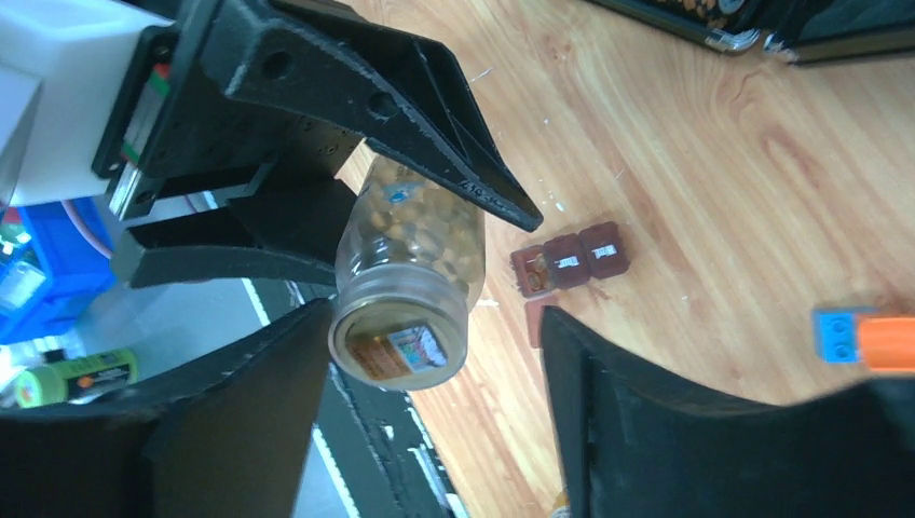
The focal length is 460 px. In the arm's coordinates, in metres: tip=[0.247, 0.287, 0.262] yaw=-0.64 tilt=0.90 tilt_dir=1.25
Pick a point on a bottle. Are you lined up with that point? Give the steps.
Bottle: at (411, 253)
Where the gripper would land, going straight down: (434, 312)
Gap right in the image: about -0.001 m
Gap up in the image: about 0.019 m
Image right, in the arm's axes = (cos(yaw), sin(yaw)) = (cos(-0.64), sin(-0.64)) = (0.802, -0.597)
Image up, in the arm's axes = (-sin(yaw), cos(yaw)) = (0.597, 0.802)
Move = gap right * image right + gap up * image up = -0.001 * (0.802, -0.597) + 0.019 * (0.597, 0.802) = (0.011, 0.016) m
Target = tip + move = (0.247, 0.287) + (0.011, 0.016) = (0.258, 0.303) m
Length of the move = sqrt(0.011^2 + 0.016^2) = 0.019 m
Lined up (within 0.02 m)? 0.019 < 0.02, so yes
